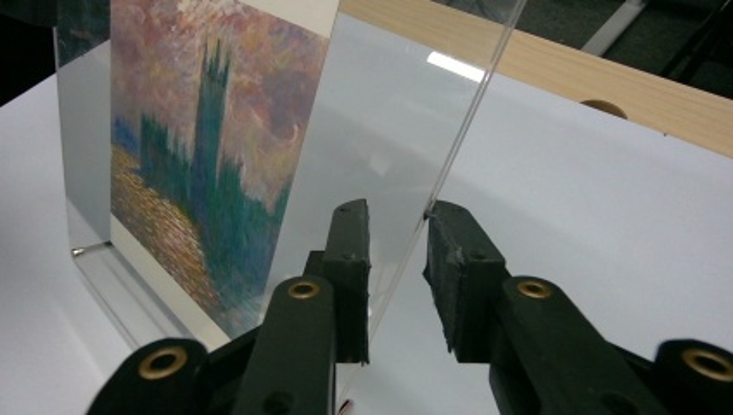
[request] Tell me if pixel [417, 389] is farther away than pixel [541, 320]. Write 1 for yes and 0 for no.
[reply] 1
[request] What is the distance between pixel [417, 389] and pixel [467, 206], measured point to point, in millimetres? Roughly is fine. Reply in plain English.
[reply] Between pixel [417, 389] and pixel [467, 206], the distance is 141 mm.
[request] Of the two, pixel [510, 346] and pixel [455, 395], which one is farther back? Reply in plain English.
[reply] Of pixel [510, 346] and pixel [455, 395], the one with the larger depth is pixel [455, 395].
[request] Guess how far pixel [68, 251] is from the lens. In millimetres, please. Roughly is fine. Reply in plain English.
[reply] In this image, the depth of pixel [68, 251] is roughly 326 mm.
